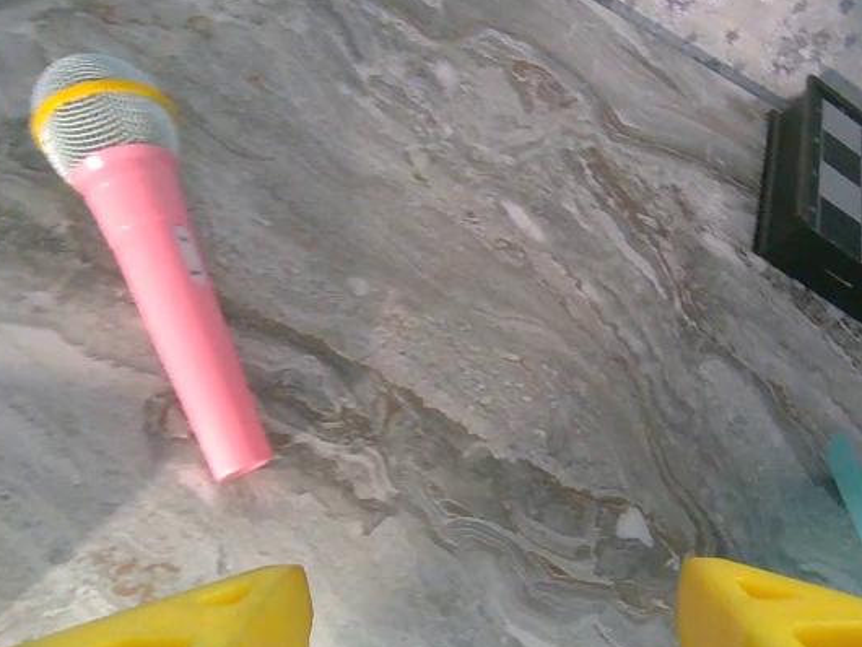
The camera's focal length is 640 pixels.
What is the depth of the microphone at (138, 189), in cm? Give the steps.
Actual size ≈ 15.3 cm
Endpoints: (68, 57), (256, 411)
Apparent size = √((256 - 68)² + (411 - 57)²) = 401 px
Distance = focal length × actual size / apparent size = 640 × 15.3 / 401 = 24.4 cm
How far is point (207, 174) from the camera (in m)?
0.30
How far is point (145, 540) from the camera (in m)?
0.23
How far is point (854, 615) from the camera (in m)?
0.07
